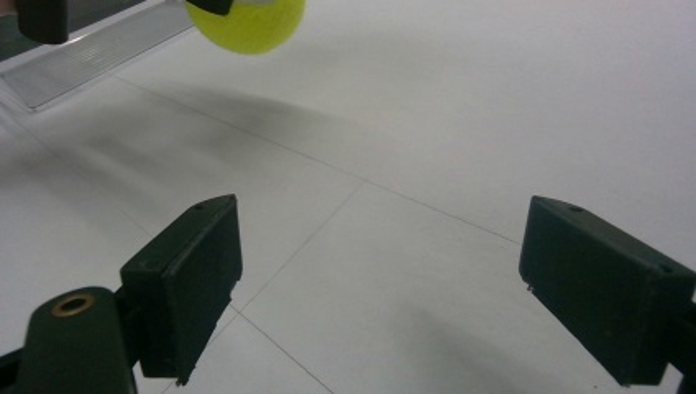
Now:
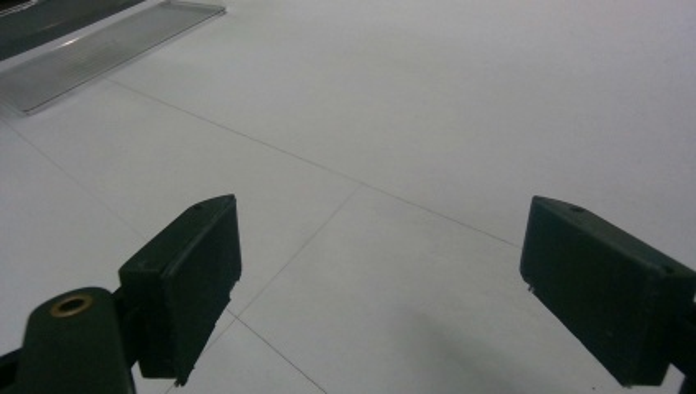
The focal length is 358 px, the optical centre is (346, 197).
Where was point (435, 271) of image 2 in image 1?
[437, 269]
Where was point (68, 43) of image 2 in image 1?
[75, 40]
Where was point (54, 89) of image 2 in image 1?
[62, 86]
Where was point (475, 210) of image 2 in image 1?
[477, 208]
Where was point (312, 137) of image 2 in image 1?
[316, 134]
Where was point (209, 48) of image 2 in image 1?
[214, 45]
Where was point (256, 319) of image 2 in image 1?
[258, 314]
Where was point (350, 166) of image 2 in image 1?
[353, 163]
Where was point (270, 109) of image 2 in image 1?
[274, 106]
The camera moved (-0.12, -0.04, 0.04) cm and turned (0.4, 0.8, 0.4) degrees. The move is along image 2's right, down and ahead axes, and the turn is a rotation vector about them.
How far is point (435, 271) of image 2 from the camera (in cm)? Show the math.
Same point in image 1: (437, 269)
Lens distortion: small
Corrected for the turn = (437, 269) rotated by (-0.4, -0.8, -0.4) degrees = (432, 271)
Parallax in x = 432 - 435 = -3 px, too small to triangulate
Depth by eye ≈ 15.4 cm
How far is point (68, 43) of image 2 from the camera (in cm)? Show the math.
Same point in image 1: (75, 40)
Lens distortion: small
Corrected for the turn = (75, 40) rotated by (-0.4, -0.8, -0.4) degrees = (67, 43)
Parallax in x = 67 - 68 = -1 px, too small to triangulate
Depth by eye ≈ 43.3 cm
